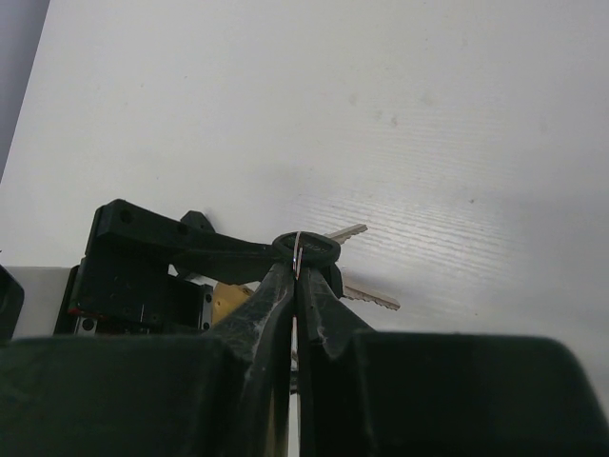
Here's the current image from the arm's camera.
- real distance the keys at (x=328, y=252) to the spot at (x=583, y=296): 7.8 in
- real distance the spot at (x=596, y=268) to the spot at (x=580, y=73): 5.4 in
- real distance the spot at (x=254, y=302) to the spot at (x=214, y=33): 16.5 in
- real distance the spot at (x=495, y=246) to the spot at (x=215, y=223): 10.3 in
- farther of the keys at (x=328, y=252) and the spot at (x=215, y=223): the spot at (x=215, y=223)
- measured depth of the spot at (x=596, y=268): 9.6 in
